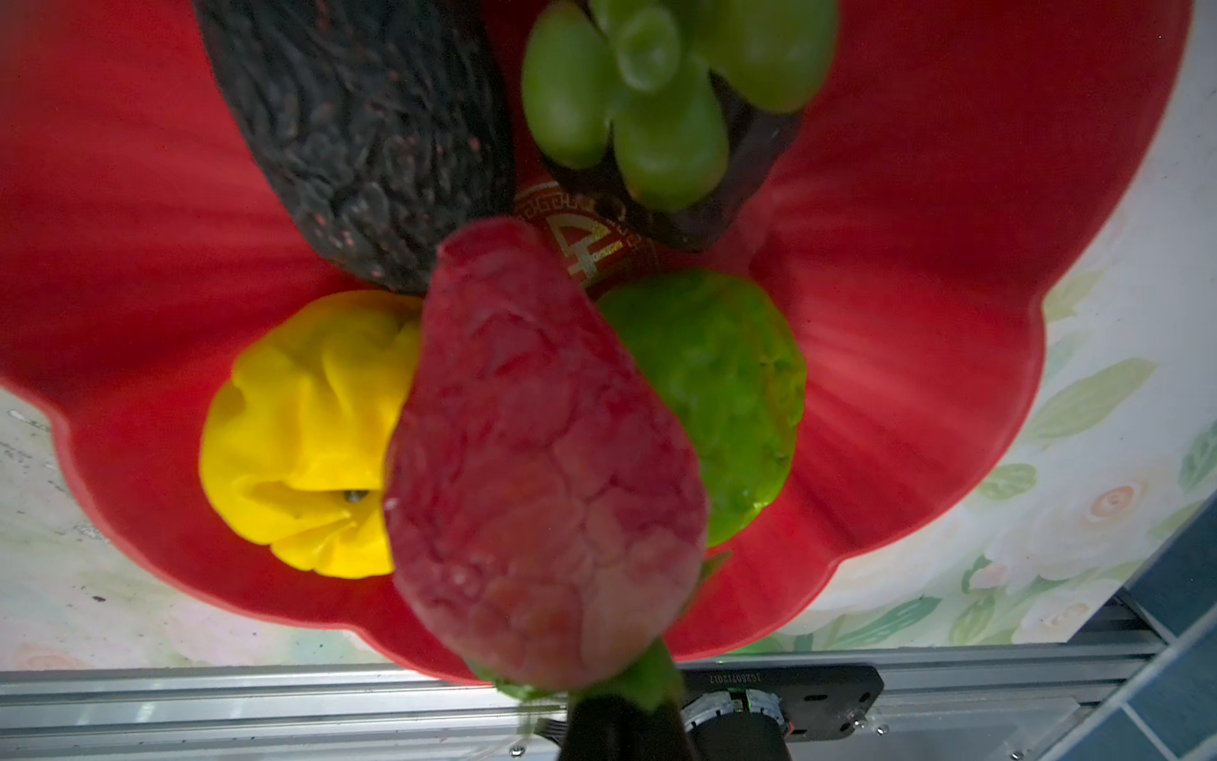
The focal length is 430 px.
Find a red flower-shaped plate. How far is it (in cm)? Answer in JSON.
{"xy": [923, 330], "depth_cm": 12.3}
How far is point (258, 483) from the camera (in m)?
0.088
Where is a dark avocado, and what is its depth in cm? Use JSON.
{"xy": [369, 132], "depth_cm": 7.1}
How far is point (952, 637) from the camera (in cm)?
26.5
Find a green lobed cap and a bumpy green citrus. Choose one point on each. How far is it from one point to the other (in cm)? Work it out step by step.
Green lobed cap: at (658, 99), depth ≈ 6.7 cm
Bumpy green citrus: at (717, 394), depth ≈ 9.9 cm
Gap across the image ≈ 4.7 cm
Depth gap = 9.9 - 6.7 = 3.2 cm
Straight-line distance = sqrt(gap across the image^2 + depth gap^2) = sqrt(4.7^2 + 3.2^2) = 5.7 cm
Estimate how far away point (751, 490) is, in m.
0.105
